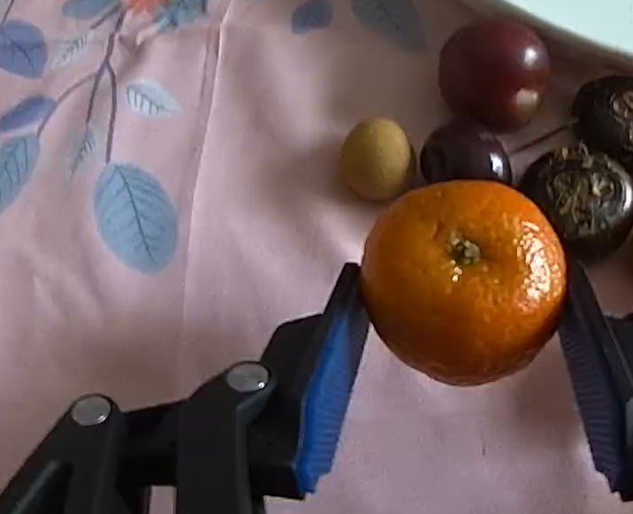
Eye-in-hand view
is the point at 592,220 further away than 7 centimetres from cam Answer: yes
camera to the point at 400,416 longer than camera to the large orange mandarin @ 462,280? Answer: yes
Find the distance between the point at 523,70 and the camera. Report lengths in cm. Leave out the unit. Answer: 15.8
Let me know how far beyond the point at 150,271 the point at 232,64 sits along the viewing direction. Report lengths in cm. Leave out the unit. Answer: 2.8
